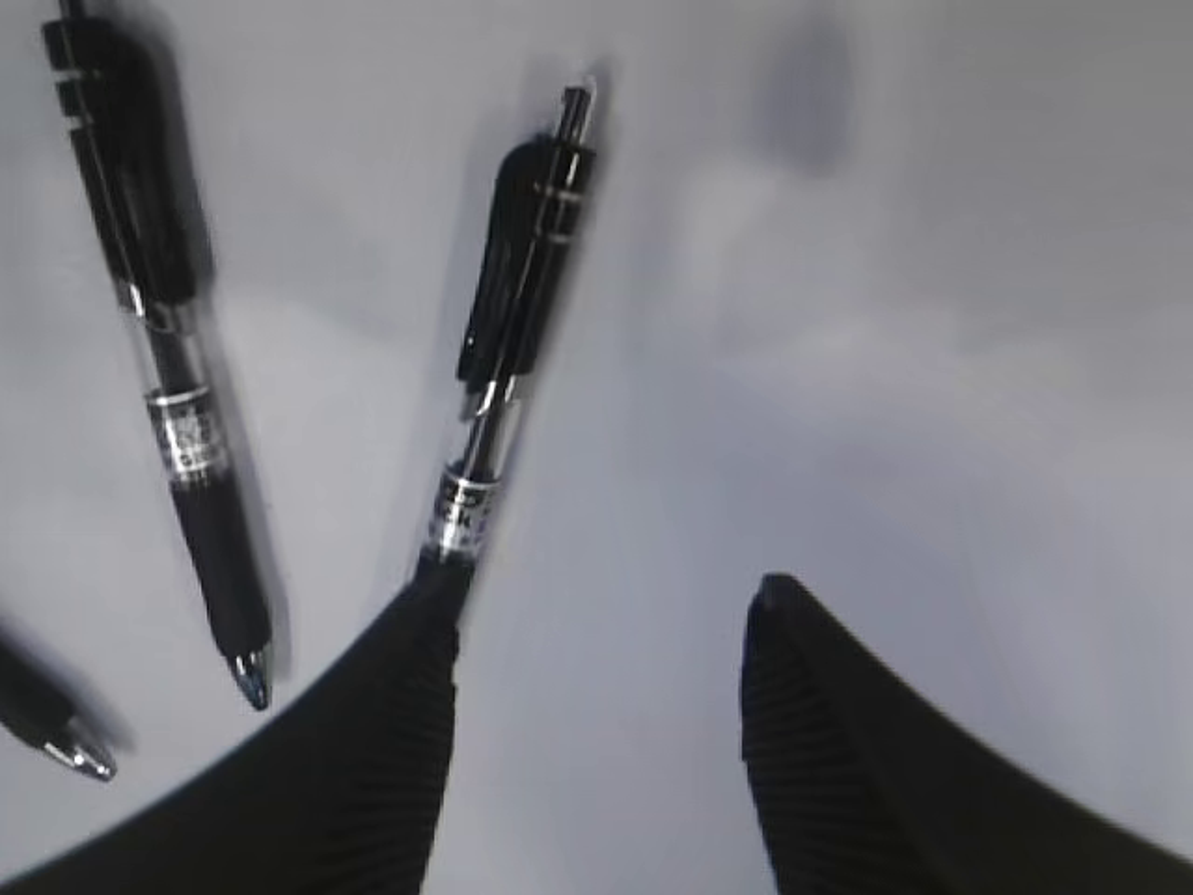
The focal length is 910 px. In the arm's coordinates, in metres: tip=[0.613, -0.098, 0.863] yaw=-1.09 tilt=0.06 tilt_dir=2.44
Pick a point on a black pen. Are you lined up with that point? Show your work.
Black pen: pixel (545, 176)
Where the gripper would land: (604, 391)
Offset right in the image ≈ -0.011 m
Offset up in the image ≈ 0.043 m
Image right, in the arm's axes = (cos(yaw), sin(yaw)) = (cos(-1.09), sin(-1.09)) = (0.462, -0.887)
Image up, in the arm's axes = (-sin(yaw), cos(yaw)) = (0.887, 0.462)
Move = offset right × image right + offset up × image up = -0.011 × (0.462, -0.887) + 0.043 × (0.887, 0.462) = (0.033, 0.030) m
Goal = tip + move = (0.613, -0.098) + (0.033, 0.030) = (0.646, -0.068) m
Distance to move = √(0.033² + 0.030²) = 0.045 m
Lined up (within 0.02 m)? 0.045 ≥ 0.02, so no
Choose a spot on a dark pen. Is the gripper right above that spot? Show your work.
Dark pen: pixel (40, 716)
Where the gripper would land: (604, 391)
Offset right in the image ≈ -0.122 m
Offset up in the image ≈ -0.071 m
Image right, in the arm's axes = (cos(yaw), sin(yaw)) = (cos(-1.09), sin(-1.09)) = (0.462, -0.887)
Image up, in the arm's axes = (-sin(yaw), cos(yaw)) = (0.887, 0.462)
Move = offset right × image right + offset up × image up = -0.122 × (0.462, -0.887) + (-0.071) × (0.887, 0.462) = (-0.119, 0.075) m
Goal = tip + move = (0.613, -0.098) + (-0.119, 0.075) = (0.494, -0.023) m
Distance to move = √((-0.119)² + 0.075²) = 0.141 m
Lined up (within 0.02 m)? 0.141 ≥ 0.02, so no
